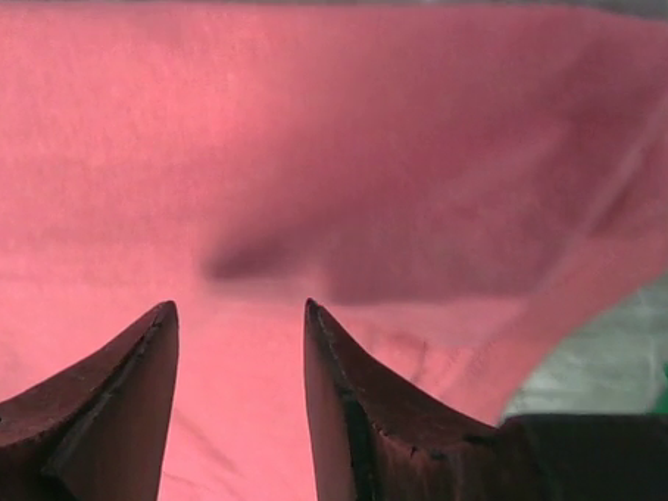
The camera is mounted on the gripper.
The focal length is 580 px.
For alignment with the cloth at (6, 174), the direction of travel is left.
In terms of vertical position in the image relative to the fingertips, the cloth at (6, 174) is further up.
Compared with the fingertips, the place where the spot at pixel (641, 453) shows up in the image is lower.
